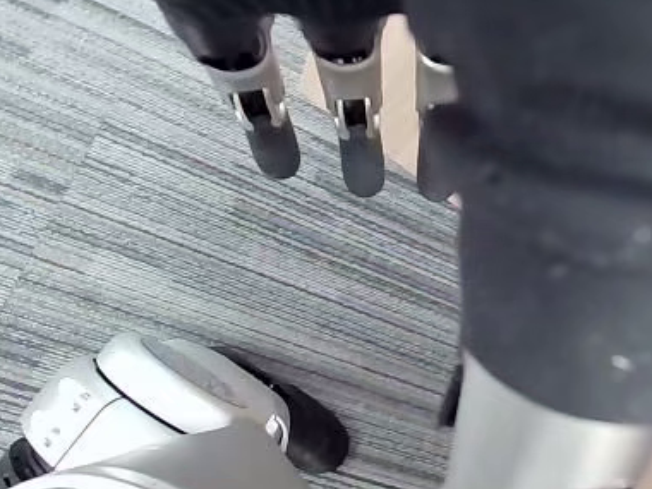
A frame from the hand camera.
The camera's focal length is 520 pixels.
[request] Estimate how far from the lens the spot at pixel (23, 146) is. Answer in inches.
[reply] 23.9 in.
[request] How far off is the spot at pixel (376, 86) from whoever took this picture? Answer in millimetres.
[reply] 165 mm.
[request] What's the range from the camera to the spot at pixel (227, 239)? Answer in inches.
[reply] 24.5 in.
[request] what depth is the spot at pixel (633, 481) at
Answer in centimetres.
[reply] 5.4 cm.
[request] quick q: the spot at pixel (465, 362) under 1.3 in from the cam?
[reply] No.
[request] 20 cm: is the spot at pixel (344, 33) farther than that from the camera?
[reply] No.
